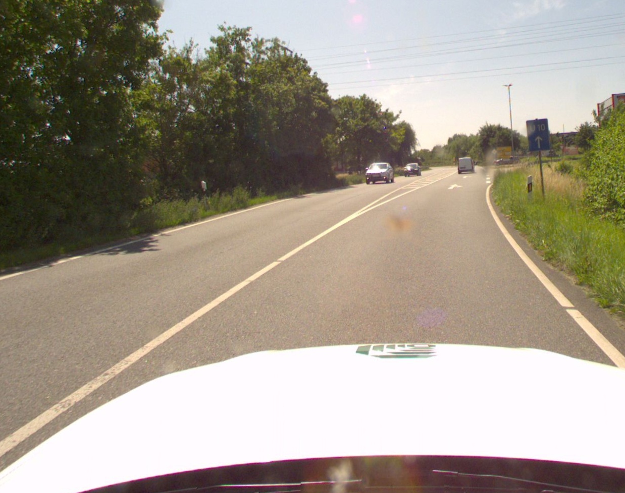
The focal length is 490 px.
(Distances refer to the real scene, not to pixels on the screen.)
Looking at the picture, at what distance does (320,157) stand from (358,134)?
29759mm

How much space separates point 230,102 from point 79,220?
11.1 metres

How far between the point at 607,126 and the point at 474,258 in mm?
8305

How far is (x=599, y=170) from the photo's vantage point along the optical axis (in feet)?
38.7

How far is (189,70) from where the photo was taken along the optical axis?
21.8 m

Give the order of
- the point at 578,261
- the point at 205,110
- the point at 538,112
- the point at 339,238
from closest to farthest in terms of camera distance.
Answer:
the point at 578,261 < the point at 339,238 < the point at 538,112 < the point at 205,110

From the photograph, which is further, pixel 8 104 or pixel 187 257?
pixel 8 104

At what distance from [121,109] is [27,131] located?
4.03 m

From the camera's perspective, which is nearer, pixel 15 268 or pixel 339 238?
pixel 15 268

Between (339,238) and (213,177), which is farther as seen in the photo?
(213,177)

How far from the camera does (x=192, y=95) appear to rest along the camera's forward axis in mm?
18955

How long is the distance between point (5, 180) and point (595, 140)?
14770mm

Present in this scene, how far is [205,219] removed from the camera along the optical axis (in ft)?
47.2

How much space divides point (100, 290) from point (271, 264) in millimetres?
2243

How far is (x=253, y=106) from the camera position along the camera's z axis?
2344 cm

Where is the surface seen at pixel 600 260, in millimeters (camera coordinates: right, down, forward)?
(3504, 207, 5637)

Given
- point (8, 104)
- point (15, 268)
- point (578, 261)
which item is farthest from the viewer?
point (8, 104)

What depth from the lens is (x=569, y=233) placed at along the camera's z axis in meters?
7.20

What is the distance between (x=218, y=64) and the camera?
23181 mm

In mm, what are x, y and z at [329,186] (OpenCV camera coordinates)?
(1108, -3652, 30152)

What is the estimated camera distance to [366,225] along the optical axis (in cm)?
1157

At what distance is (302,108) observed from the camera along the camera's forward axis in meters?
28.1

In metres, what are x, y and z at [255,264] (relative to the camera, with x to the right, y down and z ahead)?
(-0.79, 0.24, 7.63)
